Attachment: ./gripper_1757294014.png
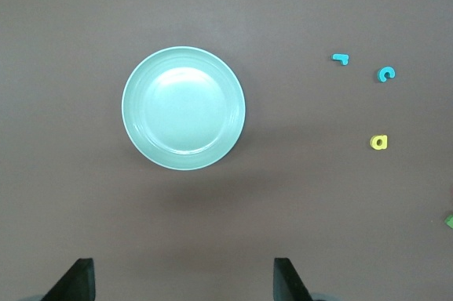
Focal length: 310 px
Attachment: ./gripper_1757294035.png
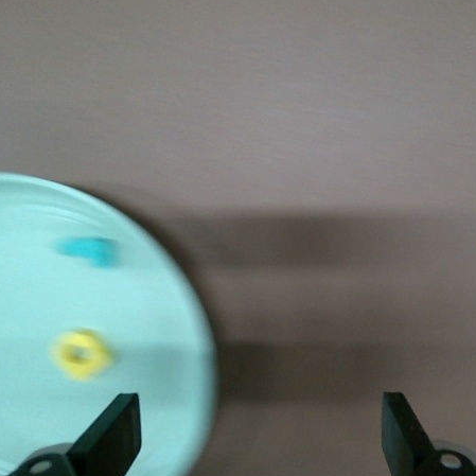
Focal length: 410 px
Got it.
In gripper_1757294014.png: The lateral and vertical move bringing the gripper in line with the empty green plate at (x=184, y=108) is 2.4 cm to the left and 10.1 cm up.
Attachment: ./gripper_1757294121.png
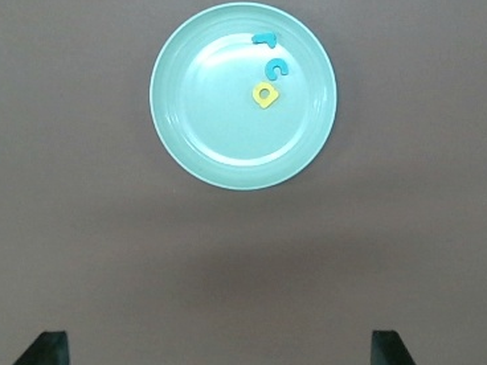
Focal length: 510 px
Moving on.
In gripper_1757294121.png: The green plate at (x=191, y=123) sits 41.4 cm from the gripper's fingertips.
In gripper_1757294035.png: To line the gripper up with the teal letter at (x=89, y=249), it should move 9.4 cm to the left and 5.6 cm up.
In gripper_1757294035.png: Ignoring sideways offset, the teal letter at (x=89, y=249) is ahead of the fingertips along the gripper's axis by 5.5 cm.
